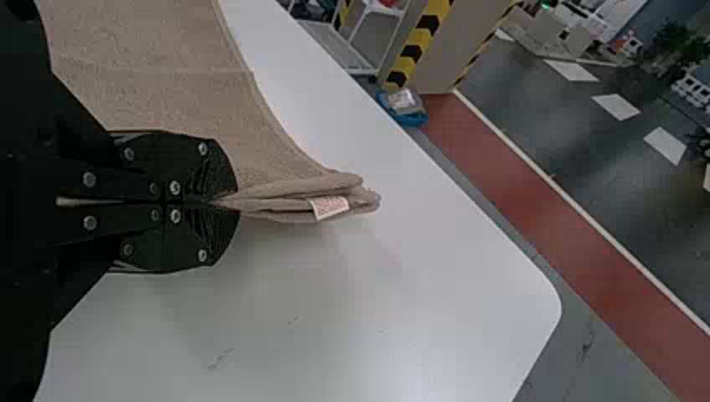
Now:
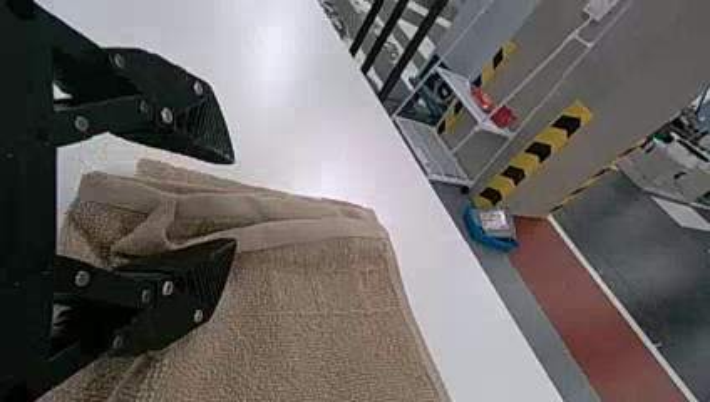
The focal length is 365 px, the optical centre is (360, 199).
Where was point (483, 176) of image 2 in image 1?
[385, 62]
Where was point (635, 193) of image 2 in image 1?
[530, 59]
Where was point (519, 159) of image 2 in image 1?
[413, 36]
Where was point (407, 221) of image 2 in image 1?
[269, 35]
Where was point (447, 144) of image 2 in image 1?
[345, 36]
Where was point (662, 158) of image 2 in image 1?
[550, 22]
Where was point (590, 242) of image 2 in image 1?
[493, 106]
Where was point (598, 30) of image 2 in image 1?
out of view
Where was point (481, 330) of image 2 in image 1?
[335, 93]
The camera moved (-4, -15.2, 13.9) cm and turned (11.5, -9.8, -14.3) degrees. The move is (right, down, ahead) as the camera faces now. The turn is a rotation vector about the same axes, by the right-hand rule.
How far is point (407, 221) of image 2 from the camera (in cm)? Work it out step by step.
In image 1: (269, 35)
Lens distortion: small
Without the rotation = (269, 35) rotated by (-11.5, 9.8, 14.3) degrees = (367, 110)
Parallax in y = 110 - 221 = -111 px
Pixels from centre = 110 - 199 = -89 px
Depth = (focal length * move down - pixels from centre * move ahead) / parallax = (365 * (-15.2) - (-89) * 13.9) / (-111) = (-5548 - (-1237.1)) / (-111) = -4310.9 / (-111) = 38.8 cm
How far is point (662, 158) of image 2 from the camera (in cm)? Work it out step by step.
In image 1: (550, 22)
Lens distortion: small
Without the rotation = (550, 22) rotated by (-11.5, 9.8, 14.3) degrees = (654, 151)
Parallax in x = 654 - 662 = -8 px, too small to triangulate
Depth by eye: about 534.4 cm
